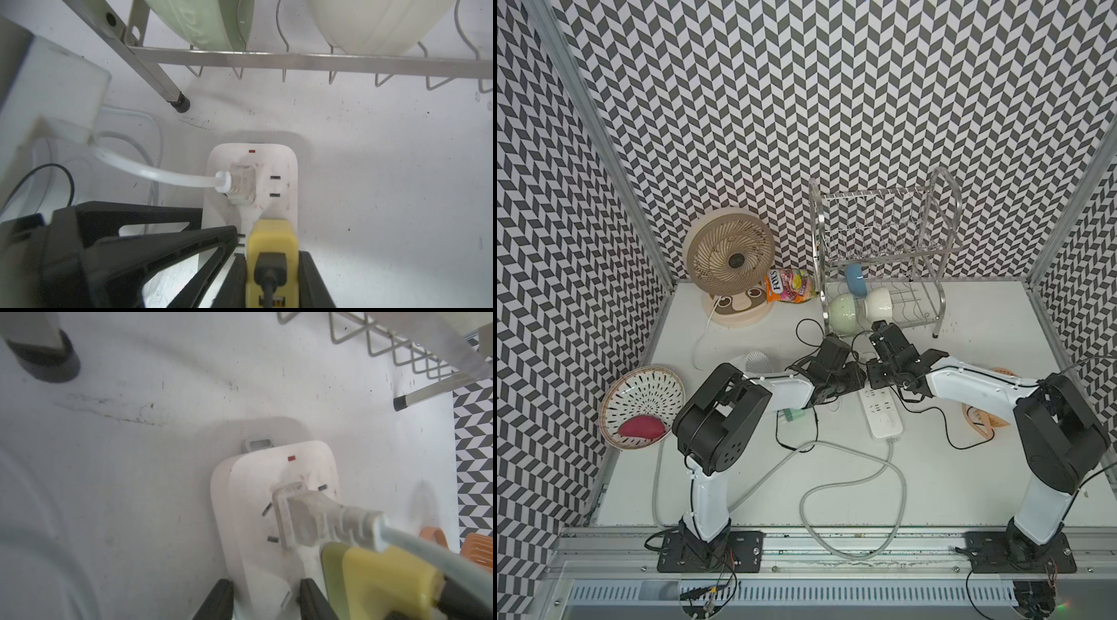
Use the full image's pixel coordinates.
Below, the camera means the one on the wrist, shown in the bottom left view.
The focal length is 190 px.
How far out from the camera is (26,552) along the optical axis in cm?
7.0

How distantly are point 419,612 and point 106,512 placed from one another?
0.136 meters

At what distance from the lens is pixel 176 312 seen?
0.339 ft

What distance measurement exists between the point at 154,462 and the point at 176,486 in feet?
0.050

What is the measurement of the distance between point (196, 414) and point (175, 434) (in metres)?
0.016

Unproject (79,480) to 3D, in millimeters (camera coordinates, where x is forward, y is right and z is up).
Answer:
(79, -69, -6)

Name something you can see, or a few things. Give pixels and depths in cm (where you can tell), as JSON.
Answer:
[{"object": "white power strip", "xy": [249, 517], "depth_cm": 9.5}, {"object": "yellow plug", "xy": [379, 579], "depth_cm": 8.8}, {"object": "white plug", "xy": [299, 517]}]

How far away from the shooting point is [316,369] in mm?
166

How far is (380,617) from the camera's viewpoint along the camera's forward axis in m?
0.090

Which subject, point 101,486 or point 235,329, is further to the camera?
point 235,329

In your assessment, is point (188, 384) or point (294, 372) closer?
point (188, 384)

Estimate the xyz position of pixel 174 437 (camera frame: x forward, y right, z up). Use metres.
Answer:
(0.099, -0.037, 0.014)

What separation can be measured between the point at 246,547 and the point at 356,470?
156 mm

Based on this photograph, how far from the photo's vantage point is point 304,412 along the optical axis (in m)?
0.154

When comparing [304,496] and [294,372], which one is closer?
[304,496]

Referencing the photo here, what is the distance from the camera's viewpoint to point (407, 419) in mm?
284

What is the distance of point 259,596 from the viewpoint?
9.0 centimetres

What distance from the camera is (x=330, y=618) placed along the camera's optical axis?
0.210ft
